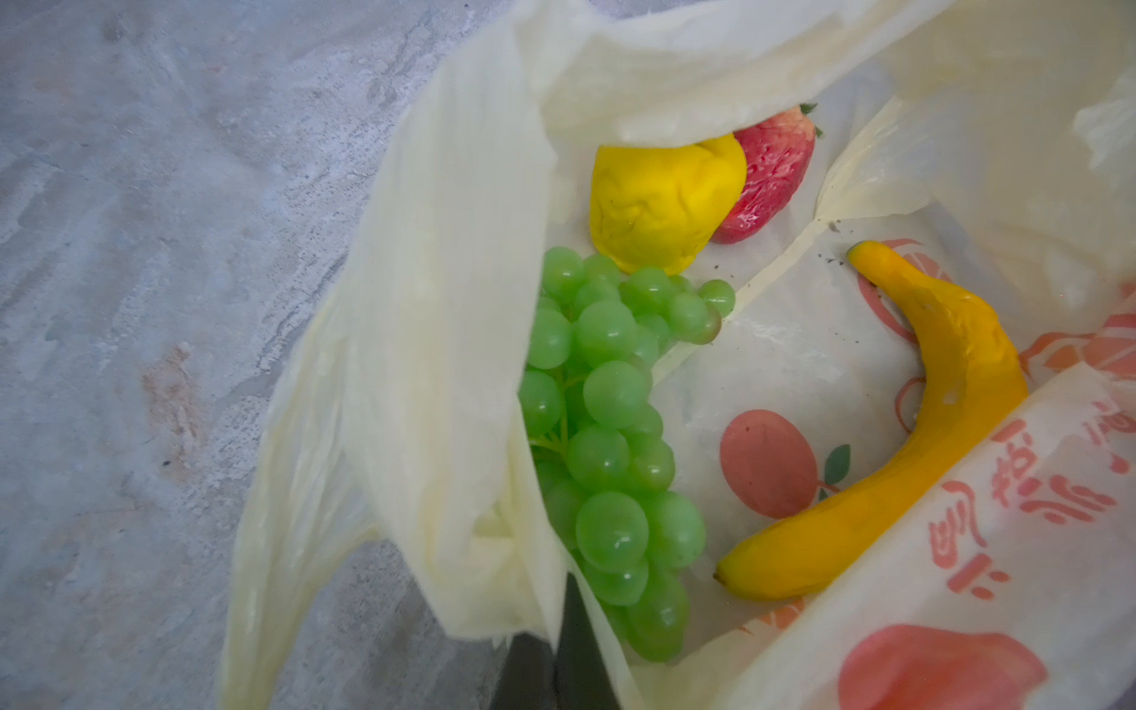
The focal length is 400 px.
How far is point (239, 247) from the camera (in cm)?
19.4
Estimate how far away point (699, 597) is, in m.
0.153
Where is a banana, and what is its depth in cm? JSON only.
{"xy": [790, 560], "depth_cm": 13.4}
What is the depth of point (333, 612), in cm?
14.0
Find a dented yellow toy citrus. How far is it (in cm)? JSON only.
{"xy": [664, 193], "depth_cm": 15.7}
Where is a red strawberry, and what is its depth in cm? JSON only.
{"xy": [778, 141], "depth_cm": 19.2}
